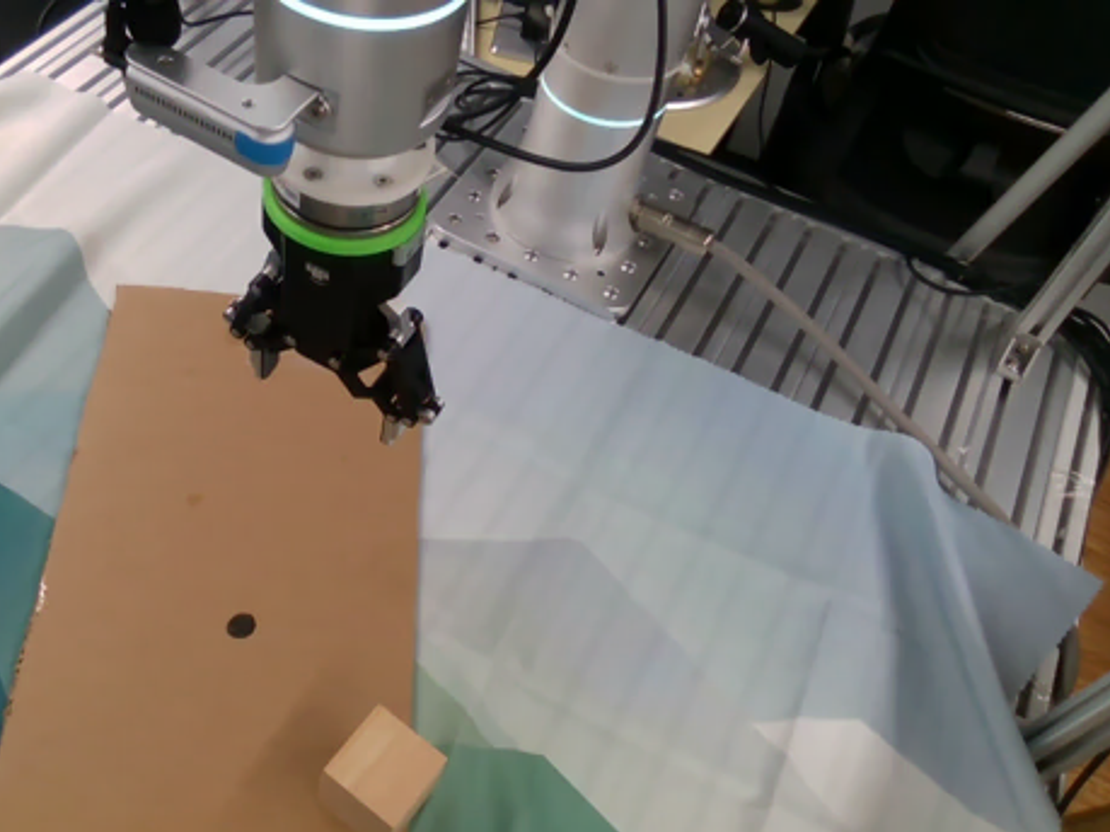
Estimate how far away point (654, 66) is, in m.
0.97
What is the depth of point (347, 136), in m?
0.51
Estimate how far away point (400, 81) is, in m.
0.49
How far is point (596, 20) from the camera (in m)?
0.95
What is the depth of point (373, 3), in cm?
45.6
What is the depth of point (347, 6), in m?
0.46
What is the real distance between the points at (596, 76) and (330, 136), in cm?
54.5
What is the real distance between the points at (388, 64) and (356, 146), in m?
0.04
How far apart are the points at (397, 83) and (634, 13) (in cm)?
52.3
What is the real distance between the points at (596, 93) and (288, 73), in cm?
56.8
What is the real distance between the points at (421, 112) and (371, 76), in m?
0.04
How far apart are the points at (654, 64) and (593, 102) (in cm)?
6.3
